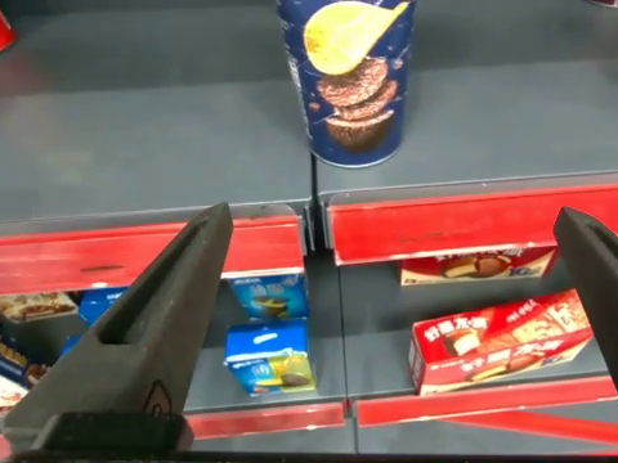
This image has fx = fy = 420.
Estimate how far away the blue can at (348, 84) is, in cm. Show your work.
True size ≈ 6.3 cm
Edges: (296, 84), (406, 84)
Size in pixels = 406 - 296 = 110 px
Depth = focal length * true size / size in pixels = 420 * 6.3 / 110 = 24.1 cm
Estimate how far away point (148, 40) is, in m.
0.380
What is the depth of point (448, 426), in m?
0.580
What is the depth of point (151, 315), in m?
0.085
